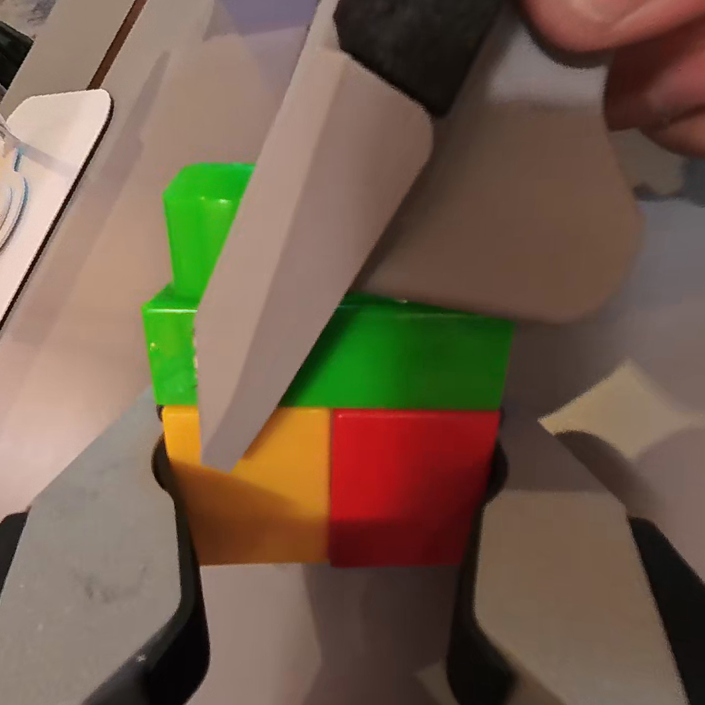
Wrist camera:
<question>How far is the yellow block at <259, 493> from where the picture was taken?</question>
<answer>About 4.0 inches.</answer>
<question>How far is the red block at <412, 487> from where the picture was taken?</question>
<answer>About 4.1 inches.</answer>
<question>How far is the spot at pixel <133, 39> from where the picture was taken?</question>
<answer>About 16.1 inches.</answer>
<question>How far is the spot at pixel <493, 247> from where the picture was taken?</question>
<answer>About 3.3 inches.</answer>
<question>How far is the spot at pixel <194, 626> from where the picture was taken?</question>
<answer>About 2.7 inches.</answer>
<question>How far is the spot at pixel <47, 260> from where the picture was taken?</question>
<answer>About 13.7 inches.</answer>
